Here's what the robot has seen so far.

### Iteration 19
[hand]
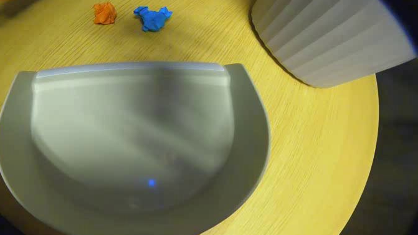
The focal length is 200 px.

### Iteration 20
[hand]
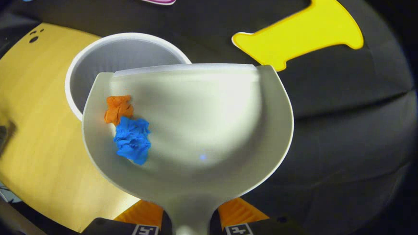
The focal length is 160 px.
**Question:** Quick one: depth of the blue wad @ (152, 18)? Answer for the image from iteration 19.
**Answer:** 8.2 inches

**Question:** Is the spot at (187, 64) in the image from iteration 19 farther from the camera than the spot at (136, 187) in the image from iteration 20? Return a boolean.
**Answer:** True

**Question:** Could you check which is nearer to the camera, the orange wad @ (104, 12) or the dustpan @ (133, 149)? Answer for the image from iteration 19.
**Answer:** The dustpan

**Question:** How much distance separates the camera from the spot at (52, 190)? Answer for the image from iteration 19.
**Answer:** 4.1 inches

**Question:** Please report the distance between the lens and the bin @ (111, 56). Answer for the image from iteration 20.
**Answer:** 9.3 inches

